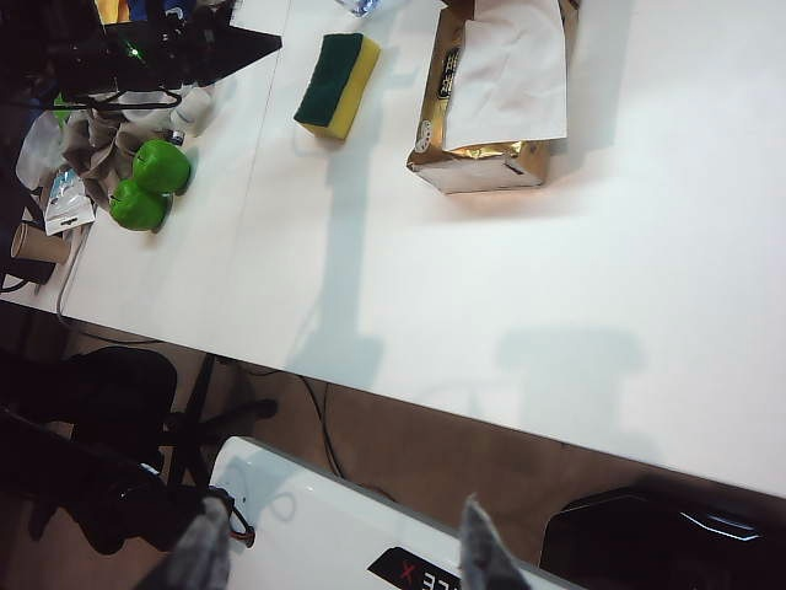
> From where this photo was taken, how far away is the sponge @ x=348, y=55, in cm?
Estimated at 58.8 centimeters.
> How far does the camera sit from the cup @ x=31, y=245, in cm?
122.1 centimeters or so.
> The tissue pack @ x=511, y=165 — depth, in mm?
Close to 387 millimeters.
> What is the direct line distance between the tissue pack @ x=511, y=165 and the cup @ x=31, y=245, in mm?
Approximately 1212 millimeters.
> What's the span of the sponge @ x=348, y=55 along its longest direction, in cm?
It comes to about 10.8 centimeters.
